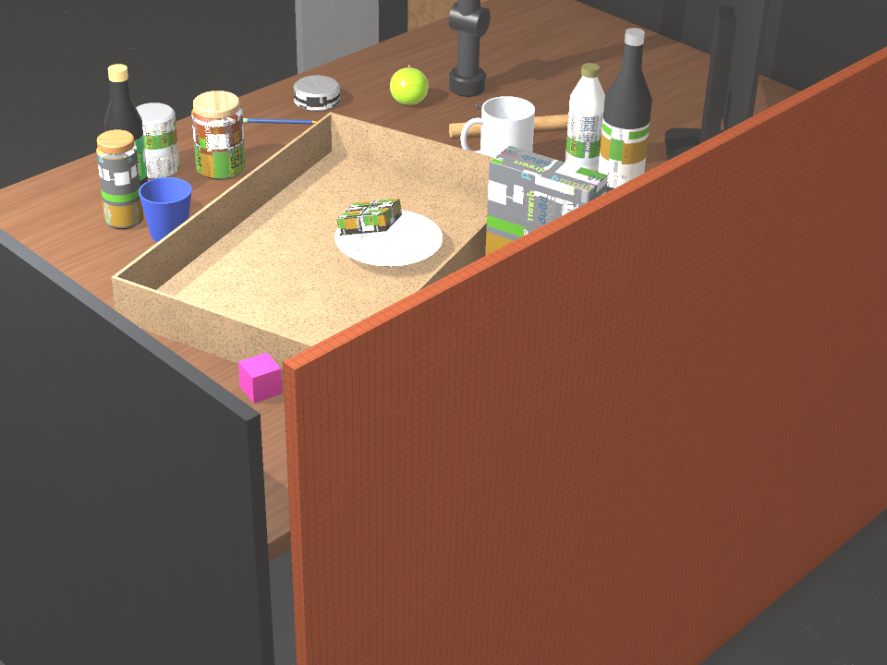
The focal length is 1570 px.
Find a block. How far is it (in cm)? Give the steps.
Location: (260, 378)
Edge pixels: (253, 356), (267, 398)
Size in pixels = sqrt((267 - 253)^2 + (398 - 356)^2) = 44 px
Physical size: about 6.1 cm
Distance from the camera = focal length * physical size / size in pixels = 1570 * 6.1 / 44 = 217.7 cm
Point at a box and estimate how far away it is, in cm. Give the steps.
Location: (370, 216)
Edge pixels: (337, 220), (401, 213)
Size in pixels = sqrt((401 - 337)^2 + (220 - 213)^2) = 64 px
Physical size: about 10.4 cm
Distance from the camera = focal length * physical size / size in pixels = 1570 * 10.4 / 64 = 255.1 cm
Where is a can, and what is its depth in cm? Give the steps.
Location: (316, 93)
Edge pixels: (294, 93), (339, 93)
Size in pixels = 339 - 294 = 45 px
Physical size: about 8.2 cm
Distance from the camera = focal length * physical size / size in pixels = 1570 * 8.2 / 45 = 286.1 cm
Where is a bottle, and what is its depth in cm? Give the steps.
Location: (586, 120)
Edge pixels: (568, 114), (602, 118)
Size in pixels = sqrt((602 - 568)^2 + (118 - 114)^2) = 34 px
Physical size: about 5.7 cm
Distance from the camera = focal length * physical size / size in pixels = 1570 * 5.7 / 34 = 263.2 cm
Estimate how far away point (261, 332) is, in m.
2.175
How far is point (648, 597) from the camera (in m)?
2.544
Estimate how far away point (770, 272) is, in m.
2.356
